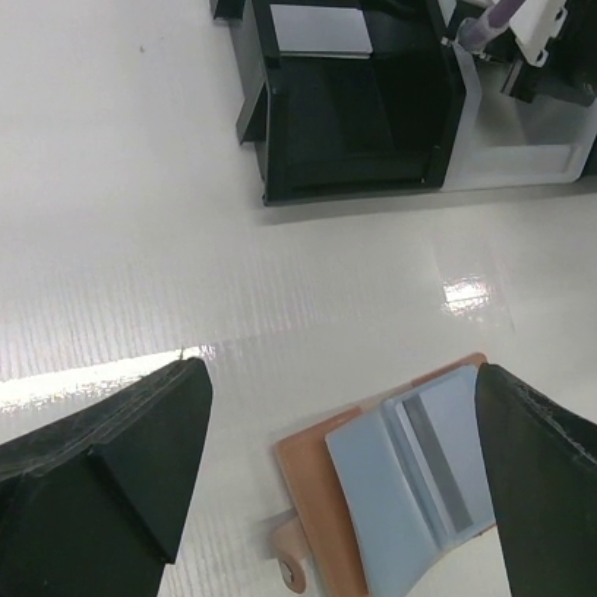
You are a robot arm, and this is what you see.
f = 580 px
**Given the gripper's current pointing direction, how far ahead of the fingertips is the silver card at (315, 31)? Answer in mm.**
311 millimeters

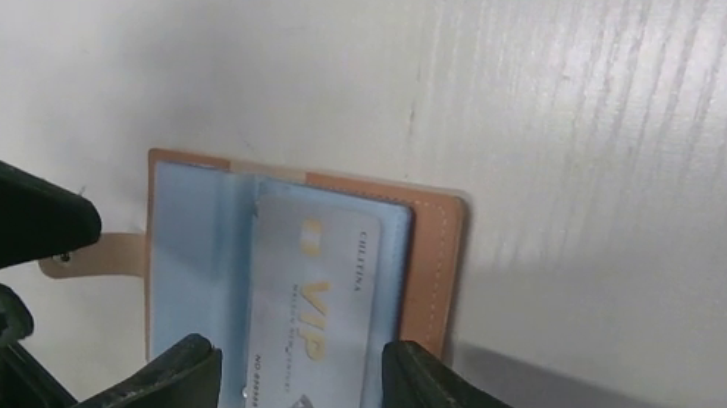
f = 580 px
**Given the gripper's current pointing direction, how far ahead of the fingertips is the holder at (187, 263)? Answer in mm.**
78 millimeters

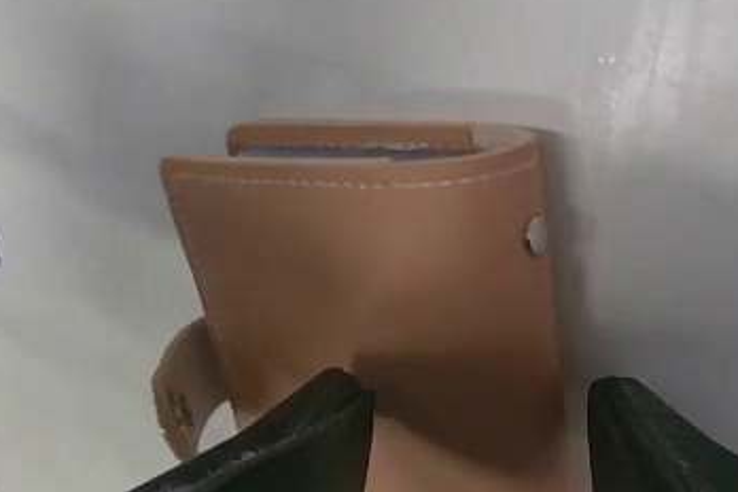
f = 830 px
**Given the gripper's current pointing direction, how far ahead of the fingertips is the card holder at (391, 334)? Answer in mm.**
6 millimeters

